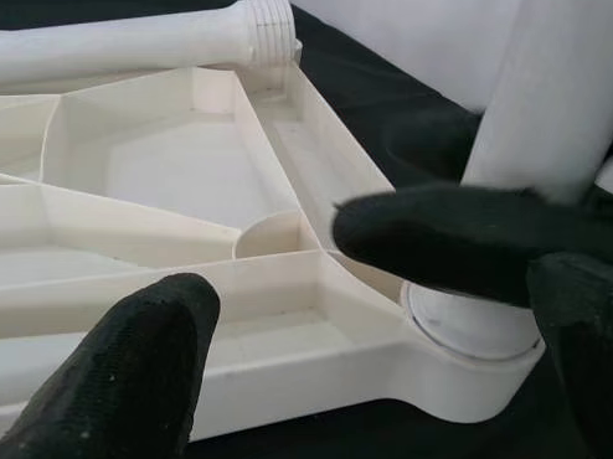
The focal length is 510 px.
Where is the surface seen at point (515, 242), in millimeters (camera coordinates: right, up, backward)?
(48, -3, -115)

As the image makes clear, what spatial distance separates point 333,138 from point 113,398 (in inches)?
11.64

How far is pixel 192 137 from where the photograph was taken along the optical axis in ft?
1.21

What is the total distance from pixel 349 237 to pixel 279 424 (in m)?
0.11

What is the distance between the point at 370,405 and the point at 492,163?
0.12 meters

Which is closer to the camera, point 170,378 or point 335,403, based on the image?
point 170,378

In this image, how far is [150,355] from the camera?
7.4 cm

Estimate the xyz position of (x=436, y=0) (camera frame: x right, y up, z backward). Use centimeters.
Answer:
(12.9, 22.7, -49.7)

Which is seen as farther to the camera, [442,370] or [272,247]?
[272,247]

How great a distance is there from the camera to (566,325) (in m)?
0.08

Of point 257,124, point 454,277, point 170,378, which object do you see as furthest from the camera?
point 257,124

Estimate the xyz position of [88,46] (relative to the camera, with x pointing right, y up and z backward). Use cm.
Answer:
(-15.2, 12.8, -36.8)

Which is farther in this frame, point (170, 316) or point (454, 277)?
point (454, 277)

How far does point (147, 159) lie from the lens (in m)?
0.34

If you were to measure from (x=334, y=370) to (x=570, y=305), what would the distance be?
12.2 cm

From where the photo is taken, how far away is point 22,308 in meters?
0.20

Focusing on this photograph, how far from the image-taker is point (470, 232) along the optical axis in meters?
0.12

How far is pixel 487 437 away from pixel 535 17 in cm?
16.2

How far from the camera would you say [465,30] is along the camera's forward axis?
1.547 feet

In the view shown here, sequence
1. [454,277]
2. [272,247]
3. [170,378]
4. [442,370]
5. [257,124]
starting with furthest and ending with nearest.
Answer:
[257,124] → [272,247] → [442,370] → [454,277] → [170,378]

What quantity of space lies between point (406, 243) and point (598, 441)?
6.4 centimetres

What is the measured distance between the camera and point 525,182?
134 millimetres

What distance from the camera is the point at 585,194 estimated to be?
0.14 metres
